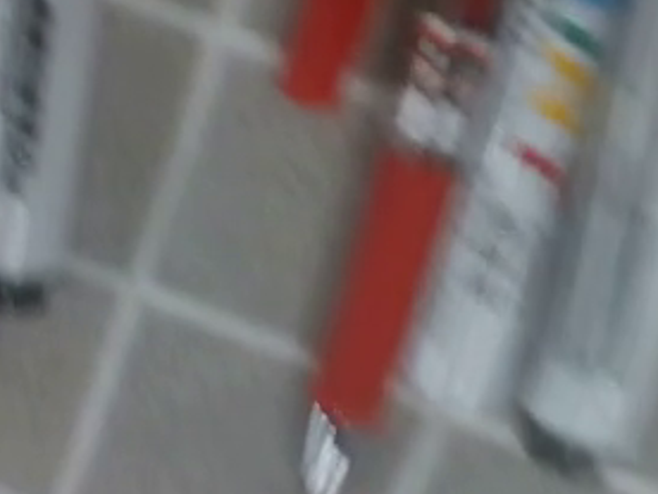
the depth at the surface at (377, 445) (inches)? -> 8.6 inches.
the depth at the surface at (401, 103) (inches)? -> 8.1 inches.
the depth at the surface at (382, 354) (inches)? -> 8.1 inches.
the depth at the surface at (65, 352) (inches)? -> 8.7 inches.
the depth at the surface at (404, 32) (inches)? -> 8.0 inches.
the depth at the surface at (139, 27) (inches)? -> 8.2 inches.
